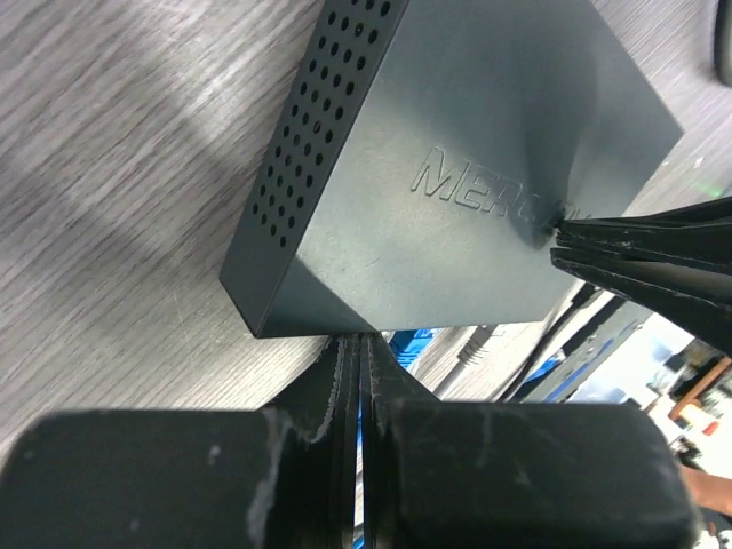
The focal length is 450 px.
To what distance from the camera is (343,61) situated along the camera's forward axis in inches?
3.48

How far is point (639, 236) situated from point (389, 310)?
79mm

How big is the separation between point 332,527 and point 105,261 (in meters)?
0.075

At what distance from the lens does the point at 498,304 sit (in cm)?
17.4

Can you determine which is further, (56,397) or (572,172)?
(572,172)

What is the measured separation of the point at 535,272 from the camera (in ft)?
0.578

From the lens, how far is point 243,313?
0.109 metres

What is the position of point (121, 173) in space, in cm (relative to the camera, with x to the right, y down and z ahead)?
(-5.0, -2.1, 9.1)

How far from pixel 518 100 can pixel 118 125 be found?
0.089 meters

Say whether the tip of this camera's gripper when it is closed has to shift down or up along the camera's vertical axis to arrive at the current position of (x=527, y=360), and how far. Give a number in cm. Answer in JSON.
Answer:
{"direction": "down", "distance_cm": 4.3}

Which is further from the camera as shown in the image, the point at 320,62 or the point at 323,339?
the point at 323,339

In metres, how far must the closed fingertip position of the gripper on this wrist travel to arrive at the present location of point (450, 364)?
0.114

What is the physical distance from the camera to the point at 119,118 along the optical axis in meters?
0.085

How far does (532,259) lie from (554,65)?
0.075 meters

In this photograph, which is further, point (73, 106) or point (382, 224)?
point (382, 224)

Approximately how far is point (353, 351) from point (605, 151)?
0.359ft

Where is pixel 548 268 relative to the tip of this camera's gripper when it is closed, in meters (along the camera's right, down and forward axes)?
(0.077, -0.022, 0.032)

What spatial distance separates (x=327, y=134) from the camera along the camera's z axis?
9.2cm

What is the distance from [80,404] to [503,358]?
0.795ft

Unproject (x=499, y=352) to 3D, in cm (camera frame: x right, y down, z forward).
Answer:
(8.3, 4.8, 28.2)

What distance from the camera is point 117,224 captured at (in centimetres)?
9.6

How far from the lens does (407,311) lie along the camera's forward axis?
0.138 m

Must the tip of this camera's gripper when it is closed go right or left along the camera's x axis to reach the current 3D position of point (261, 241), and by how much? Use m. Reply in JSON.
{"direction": "left", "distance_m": 0.022}

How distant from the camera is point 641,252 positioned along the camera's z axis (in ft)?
0.444

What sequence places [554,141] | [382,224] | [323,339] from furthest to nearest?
[323,339] → [554,141] → [382,224]

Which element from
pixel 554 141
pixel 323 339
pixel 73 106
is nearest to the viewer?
pixel 73 106

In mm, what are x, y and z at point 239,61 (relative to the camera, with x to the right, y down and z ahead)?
(-26, -44, 91)
